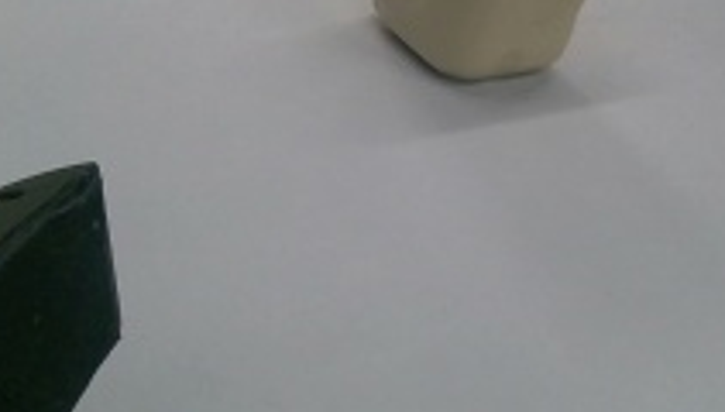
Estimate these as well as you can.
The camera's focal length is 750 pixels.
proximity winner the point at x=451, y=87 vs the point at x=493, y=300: The point at x=493, y=300.
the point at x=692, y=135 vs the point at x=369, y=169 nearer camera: The point at x=369, y=169.
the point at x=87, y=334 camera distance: 0.089 m.
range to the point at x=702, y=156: 0.337 m.
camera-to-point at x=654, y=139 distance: 0.340 m.
